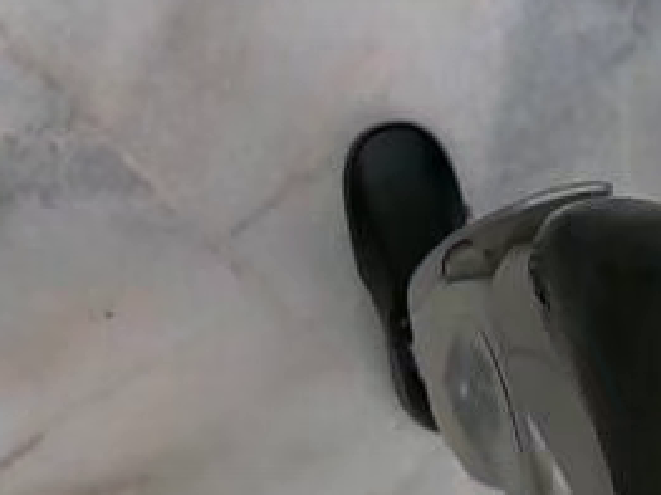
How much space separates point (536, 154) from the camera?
2.135 ft

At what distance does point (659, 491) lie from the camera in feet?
0.294

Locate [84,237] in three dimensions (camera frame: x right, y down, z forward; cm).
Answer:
(-15.6, -0.6, 64.0)

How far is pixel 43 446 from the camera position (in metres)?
0.663

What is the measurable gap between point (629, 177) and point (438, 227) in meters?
0.126

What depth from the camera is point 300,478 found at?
0.676 meters

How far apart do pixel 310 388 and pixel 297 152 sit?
0.151 m

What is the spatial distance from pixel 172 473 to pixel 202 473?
20 mm

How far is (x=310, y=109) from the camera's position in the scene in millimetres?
636

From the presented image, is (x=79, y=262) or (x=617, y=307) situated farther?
(x=79, y=262)

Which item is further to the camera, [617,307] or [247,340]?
[247,340]

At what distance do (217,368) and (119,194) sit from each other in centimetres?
12.8

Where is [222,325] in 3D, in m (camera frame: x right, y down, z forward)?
(-0.069, 0.049, 0.656)

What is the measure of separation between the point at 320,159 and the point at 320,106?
0.108ft

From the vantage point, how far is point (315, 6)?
62.6 centimetres

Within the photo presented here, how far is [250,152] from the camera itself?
2.092 ft

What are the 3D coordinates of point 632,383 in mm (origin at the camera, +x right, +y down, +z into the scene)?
(25, 11, 93)

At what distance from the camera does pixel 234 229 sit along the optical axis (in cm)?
64.6

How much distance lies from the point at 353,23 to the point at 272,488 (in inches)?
11.86

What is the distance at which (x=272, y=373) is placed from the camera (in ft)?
2.175
